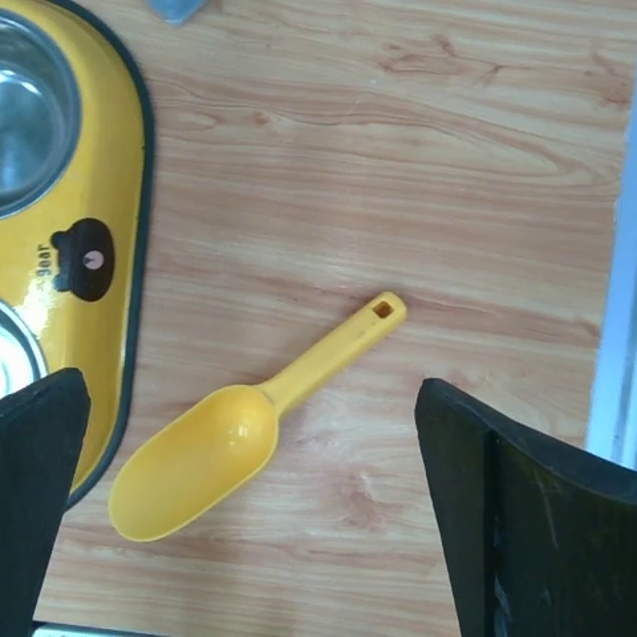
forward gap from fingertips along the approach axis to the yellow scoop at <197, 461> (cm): 8
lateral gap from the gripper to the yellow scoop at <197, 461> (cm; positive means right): -4
